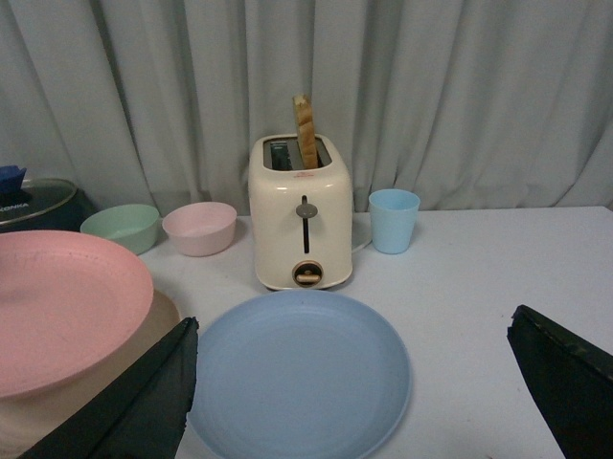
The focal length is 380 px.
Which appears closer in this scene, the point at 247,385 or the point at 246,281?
the point at 247,385

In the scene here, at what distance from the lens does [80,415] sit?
0.066 metres

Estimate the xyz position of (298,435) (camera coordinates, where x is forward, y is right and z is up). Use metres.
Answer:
(0.343, -0.008, -0.183)

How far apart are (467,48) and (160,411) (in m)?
0.636

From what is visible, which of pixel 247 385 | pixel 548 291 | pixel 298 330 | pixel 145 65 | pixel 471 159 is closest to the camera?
pixel 247 385

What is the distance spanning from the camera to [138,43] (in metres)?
0.555

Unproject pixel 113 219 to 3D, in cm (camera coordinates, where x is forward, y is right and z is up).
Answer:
(66.4, -33.8, 2.6)

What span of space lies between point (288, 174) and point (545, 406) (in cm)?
39.8

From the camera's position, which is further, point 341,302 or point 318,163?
point 318,163

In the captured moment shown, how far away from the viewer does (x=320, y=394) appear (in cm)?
38.0

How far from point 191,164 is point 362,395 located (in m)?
0.468

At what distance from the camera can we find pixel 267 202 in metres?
0.455

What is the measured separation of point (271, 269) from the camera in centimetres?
50.0

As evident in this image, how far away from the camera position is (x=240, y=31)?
21.43 inches

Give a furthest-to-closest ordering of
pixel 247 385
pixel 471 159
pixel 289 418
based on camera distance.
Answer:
pixel 471 159, pixel 247 385, pixel 289 418

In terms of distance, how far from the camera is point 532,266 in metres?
0.572

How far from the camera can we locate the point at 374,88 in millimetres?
602

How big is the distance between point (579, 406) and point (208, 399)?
1.170 feet

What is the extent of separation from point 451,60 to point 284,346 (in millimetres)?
481

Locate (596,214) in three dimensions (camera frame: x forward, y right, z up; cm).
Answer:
(70.0, 53.6, 3.6)

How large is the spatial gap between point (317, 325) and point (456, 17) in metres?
0.464

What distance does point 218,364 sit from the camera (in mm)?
411

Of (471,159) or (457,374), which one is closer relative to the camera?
(457,374)
